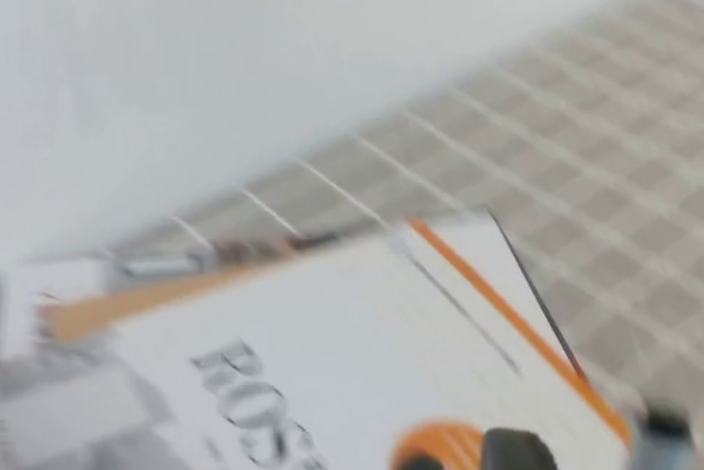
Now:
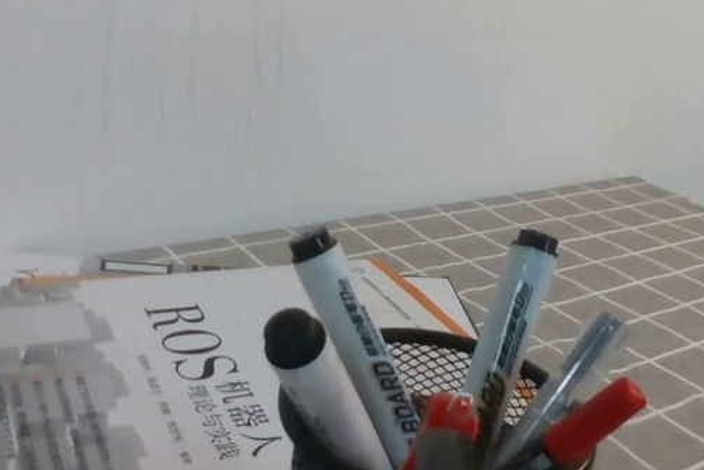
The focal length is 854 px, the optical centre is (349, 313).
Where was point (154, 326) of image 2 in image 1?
[207, 385]
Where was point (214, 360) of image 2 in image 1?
[281, 429]
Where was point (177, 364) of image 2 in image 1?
[245, 443]
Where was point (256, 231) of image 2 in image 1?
[272, 168]
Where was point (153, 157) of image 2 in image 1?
[151, 129]
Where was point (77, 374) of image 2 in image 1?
out of view
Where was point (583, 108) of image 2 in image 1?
out of view
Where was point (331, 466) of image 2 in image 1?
out of view
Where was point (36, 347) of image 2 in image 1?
[96, 445]
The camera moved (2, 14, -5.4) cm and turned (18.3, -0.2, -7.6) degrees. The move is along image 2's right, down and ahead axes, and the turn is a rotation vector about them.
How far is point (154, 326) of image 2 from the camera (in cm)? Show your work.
Match in image 1: (207, 385)
Lens distortion: small
With the camera's turn undone = (207, 385) rotated by (-18.3, 0.2, 7.6) degrees = (171, 655)
Disparity in y = 655 − 326 = 329 px
Pixels from centre = 655 − 313 = 342 px
Depth = (focal length × move down − pixels from centre × move ahead) ÷ disparity = (854 × 14 − 342 × (-5.4)) ÷ 329 = (11956 − (-1846.8)) ÷ 329 = 13802.8 ÷ 329 = 42.0 cm
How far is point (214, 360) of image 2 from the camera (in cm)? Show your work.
Match in image 1: (281, 429)
Lens distortion: small
With the camera's turn undone = (281, 429) rotated by (-18.3, 0.2, 7.6) degrees = (242, 718)
Disparity in y = 718 − 360 = 358 px
Pixels from centre = 718 − 313 = 405 px
Depth = (focal length × move down − pixels from centre × move ahead) ÷ disparity = (854 × 14 − 405 × (-5.4)) ÷ 358 = (11956 − (-2187)) ÷ 358 = 14143 ÷ 358 = 39.5 cm
